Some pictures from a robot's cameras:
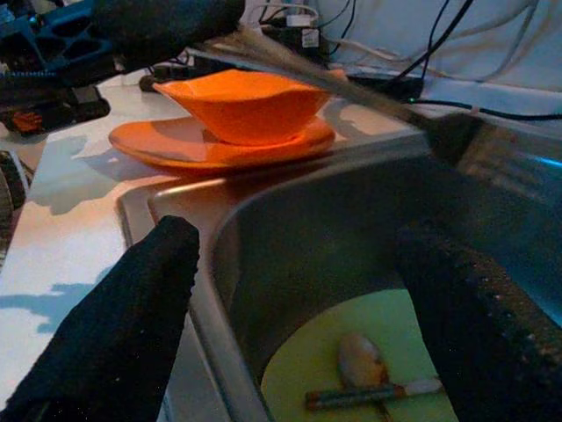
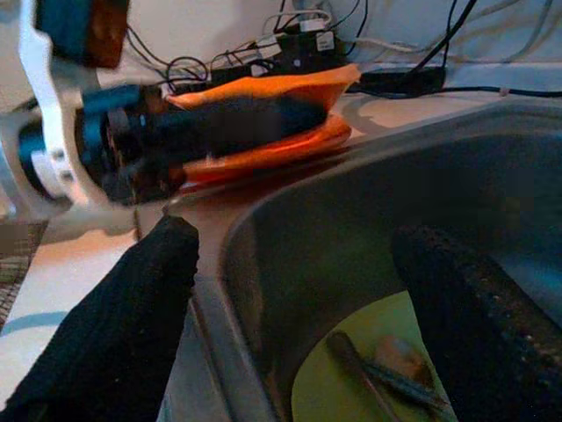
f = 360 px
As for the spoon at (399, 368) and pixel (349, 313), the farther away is pixel (349, 313).
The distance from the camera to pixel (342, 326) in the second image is 34 centimeters.
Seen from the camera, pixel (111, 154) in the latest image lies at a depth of 17 centimeters.
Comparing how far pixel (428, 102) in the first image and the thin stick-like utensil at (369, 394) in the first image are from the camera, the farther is pixel (428, 102) in the first image.
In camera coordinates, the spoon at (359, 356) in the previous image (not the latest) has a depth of 31 centimeters.
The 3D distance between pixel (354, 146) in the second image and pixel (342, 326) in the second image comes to 18 centimeters.
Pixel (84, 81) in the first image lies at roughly 15 centimeters from the camera.
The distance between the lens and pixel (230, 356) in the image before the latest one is 14 centimeters.
